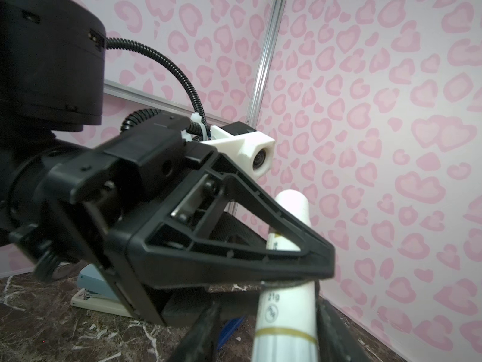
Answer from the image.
The Euclidean distance from the gripper fingertips to the white tube at (x=286, y=332) is 21 mm.
